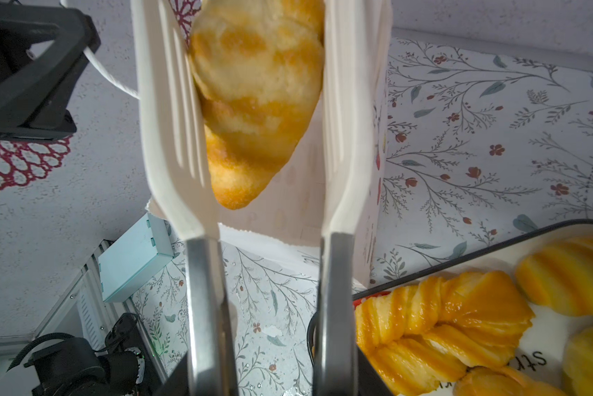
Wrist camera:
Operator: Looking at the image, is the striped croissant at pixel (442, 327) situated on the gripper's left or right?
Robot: Pretty sure it's right.
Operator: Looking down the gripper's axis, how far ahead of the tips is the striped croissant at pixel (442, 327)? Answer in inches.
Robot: 4.0 in ahead.
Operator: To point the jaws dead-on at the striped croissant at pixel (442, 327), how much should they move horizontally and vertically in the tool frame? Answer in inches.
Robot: Shift 7.2 in to the right and 5.4 in down.
